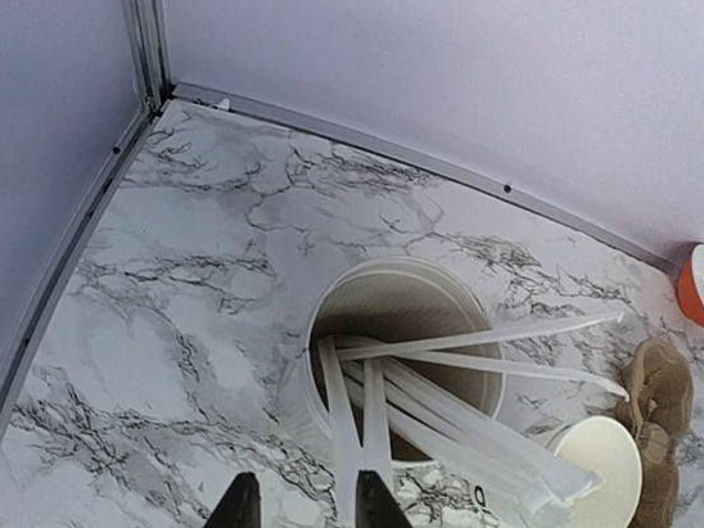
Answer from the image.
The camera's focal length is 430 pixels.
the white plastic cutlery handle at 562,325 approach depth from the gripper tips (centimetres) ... 26.5
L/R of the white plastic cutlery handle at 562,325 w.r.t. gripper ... right
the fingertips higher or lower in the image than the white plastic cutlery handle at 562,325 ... lower
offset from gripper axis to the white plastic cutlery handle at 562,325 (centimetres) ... right 26.3, down 13.2
